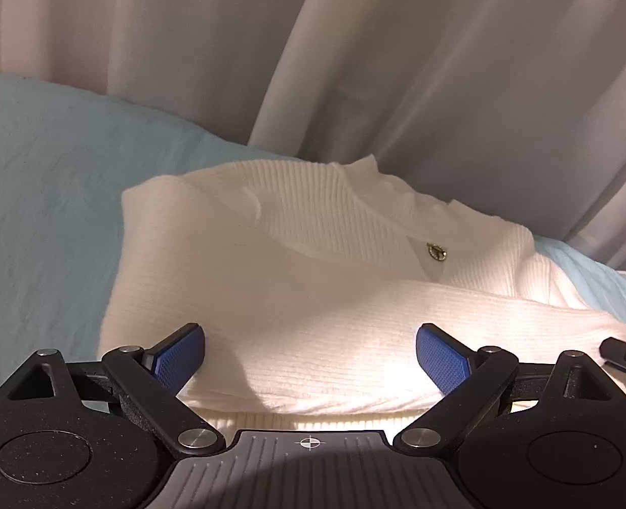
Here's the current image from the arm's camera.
Identify whichever of the point at <281, 28> and the point at <231, 263> lies farther from the camera.
Answer:
The point at <281, 28>
Depth of the pleated pale curtain located at <307, 28> from the viewer? I need it in mm.
Answer:
282 mm
Can you measure the pleated pale curtain located at <307, 28> to the point at <535, 17>? I need it in mm.
Answer:
233 mm
What depth does the camera see the point at <337, 327> at? I need it in mm.
Answer:
187 mm
